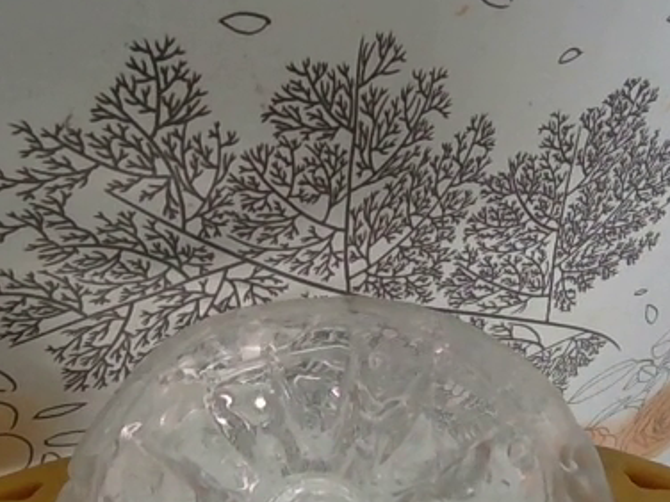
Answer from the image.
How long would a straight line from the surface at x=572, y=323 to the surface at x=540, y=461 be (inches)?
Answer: I'd say 2.9 inches.
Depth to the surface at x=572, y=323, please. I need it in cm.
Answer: The camera is 14.6 centimetres from the surface at x=572, y=323.
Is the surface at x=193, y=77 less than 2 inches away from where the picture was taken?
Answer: No
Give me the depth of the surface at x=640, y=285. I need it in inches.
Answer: About 5.9 inches from the camera.
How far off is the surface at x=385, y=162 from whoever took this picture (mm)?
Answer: Depth: 96 millimetres.
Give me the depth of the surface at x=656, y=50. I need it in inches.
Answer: The surface at x=656, y=50 sits about 4.3 inches away.
